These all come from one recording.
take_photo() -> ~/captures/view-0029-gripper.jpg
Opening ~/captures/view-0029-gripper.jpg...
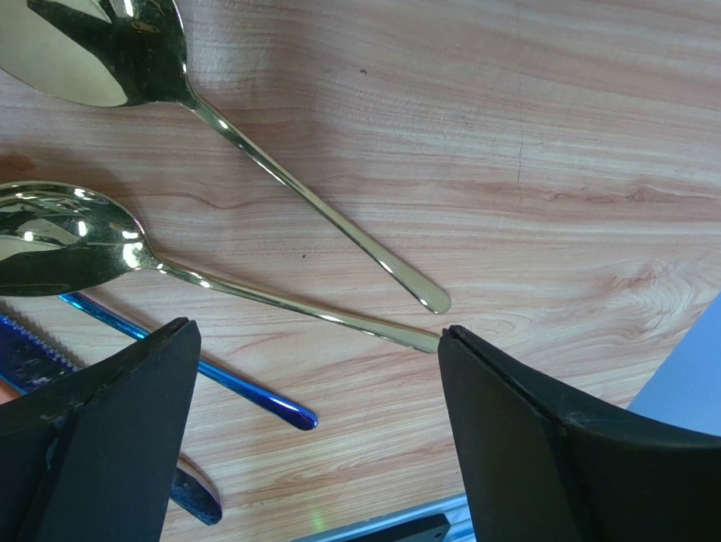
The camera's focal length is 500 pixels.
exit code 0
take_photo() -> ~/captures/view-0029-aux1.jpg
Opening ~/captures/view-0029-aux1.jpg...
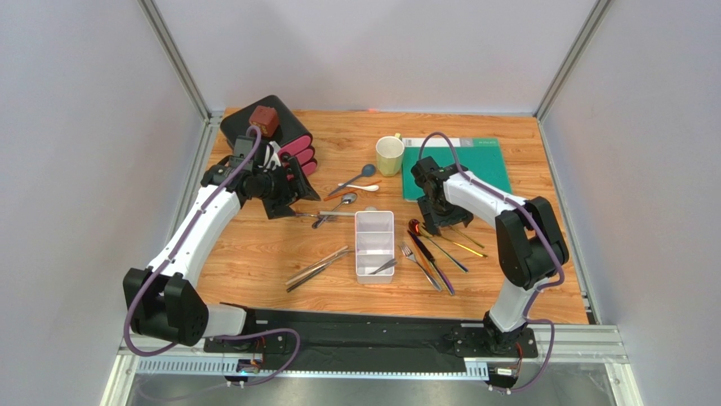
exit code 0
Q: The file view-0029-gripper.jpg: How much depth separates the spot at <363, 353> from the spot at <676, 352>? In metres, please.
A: Roughly 0.195 metres.
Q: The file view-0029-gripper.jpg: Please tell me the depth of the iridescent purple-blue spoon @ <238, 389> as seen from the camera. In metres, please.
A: Roughly 0.216 metres.
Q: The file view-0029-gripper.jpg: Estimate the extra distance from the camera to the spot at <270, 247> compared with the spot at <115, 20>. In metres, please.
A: Roughly 0.065 metres.
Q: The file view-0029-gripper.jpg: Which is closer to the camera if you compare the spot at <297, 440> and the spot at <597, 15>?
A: The spot at <597, 15>.
